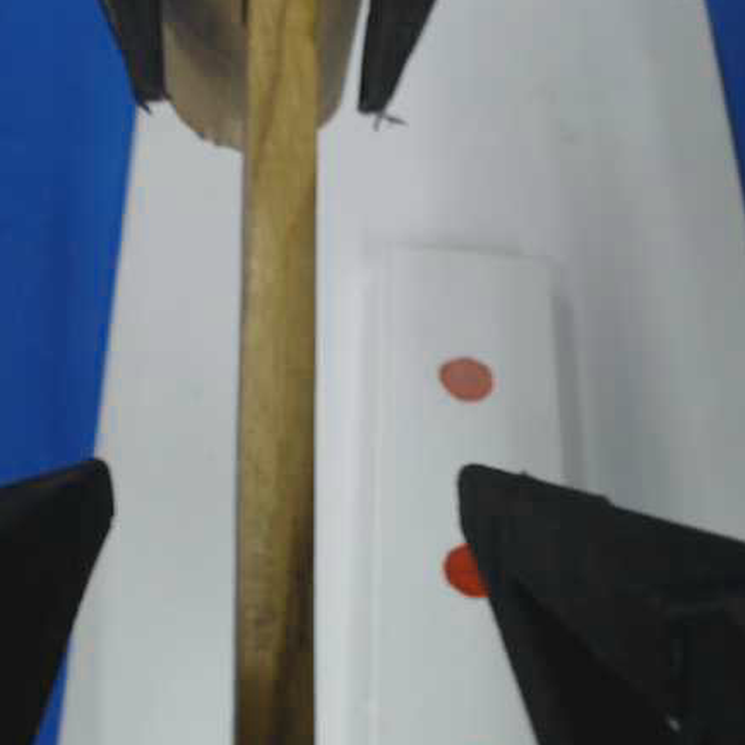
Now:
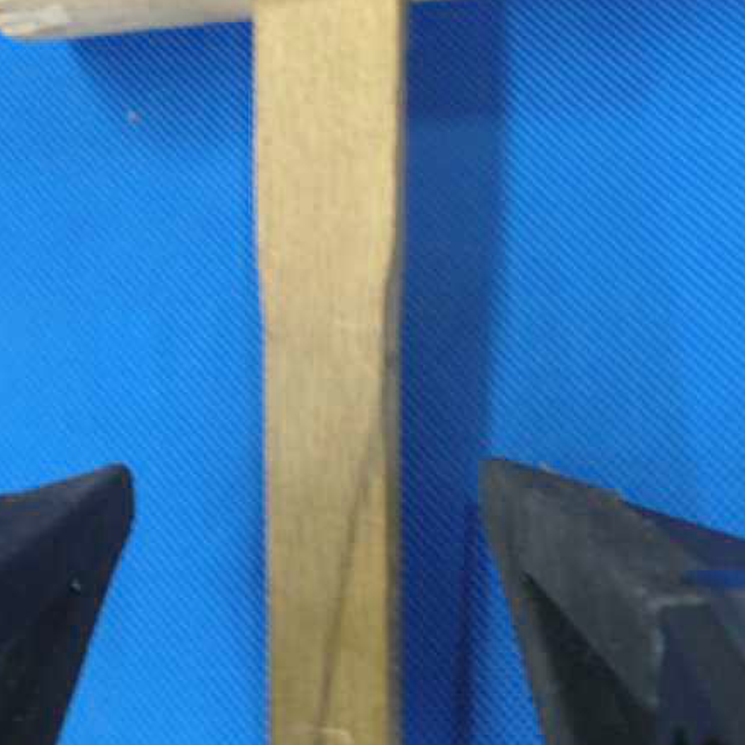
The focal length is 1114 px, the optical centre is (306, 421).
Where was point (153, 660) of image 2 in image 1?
out of view
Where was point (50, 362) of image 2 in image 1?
out of view
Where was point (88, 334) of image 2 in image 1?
out of view
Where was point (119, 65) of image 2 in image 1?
out of view
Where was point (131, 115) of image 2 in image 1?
out of view
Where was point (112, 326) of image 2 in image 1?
out of view
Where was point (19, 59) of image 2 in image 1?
out of view
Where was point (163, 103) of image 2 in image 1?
out of view
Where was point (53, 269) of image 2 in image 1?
out of view
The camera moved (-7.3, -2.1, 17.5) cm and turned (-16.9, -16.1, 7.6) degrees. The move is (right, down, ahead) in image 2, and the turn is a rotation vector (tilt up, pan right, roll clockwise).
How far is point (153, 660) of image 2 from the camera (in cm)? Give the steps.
Same point in image 1: out of view, so can't triangulate
Estimated depth ≈ 18.4 cm
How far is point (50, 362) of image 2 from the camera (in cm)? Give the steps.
Same point in image 1: out of view, so can't triangulate
Estimated depth ≈ 19.5 cm
